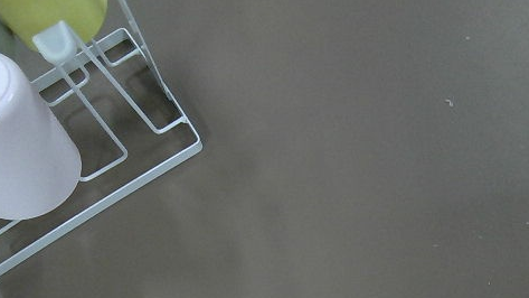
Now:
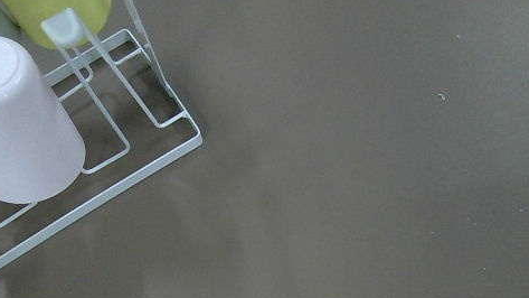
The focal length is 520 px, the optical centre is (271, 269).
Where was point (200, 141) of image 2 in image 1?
[200, 147]
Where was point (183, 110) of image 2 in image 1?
[183, 115]
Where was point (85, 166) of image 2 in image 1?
[82, 174]
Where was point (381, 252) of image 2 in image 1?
[384, 265]
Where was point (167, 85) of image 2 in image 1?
[165, 88]
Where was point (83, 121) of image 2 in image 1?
[77, 125]
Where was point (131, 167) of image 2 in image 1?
[129, 174]
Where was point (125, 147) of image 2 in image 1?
[123, 154]
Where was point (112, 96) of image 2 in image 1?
[108, 98]
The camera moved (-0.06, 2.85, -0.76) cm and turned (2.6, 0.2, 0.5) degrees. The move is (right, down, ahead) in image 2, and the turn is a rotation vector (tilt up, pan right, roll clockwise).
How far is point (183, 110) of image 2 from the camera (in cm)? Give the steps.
In image 1: (183, 115)
Lens distortion: small
Without the rotation = (183, 115) rotated by (-2.6, -0.2, -0.5) degrees = (181, 141)
Shift in y = 141 - 110 = 31 px
Pixels from centre = 141 - 269 = -128 px
Depth = (focal length * move down - pixels from centre * move ahead) / shift = (520 * 2.85 - (-128) * (-0.76)) / 31 = (1482 - 97.28) / 31 = 1384.72 / 31 = 44.7 cm
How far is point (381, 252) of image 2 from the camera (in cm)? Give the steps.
In image 1: (384, 265)
Lens distortion: small
Without the rotation = (384, 265) rotated by (-2.6, -0.2, -0.5) degrees = (382, 288)
Shift in y = 288 - 252 = 36 px
Pixels from centre = 288 - 269 = 19 px
Depth = (focal length * move down - pixels from centre * move ahead) / shift = (520 * 2.85 - 19 * (-0.76)) / 36 = (1482 - (-14.44)) / 36 = 1496.44 / 36 = 41.6 cm
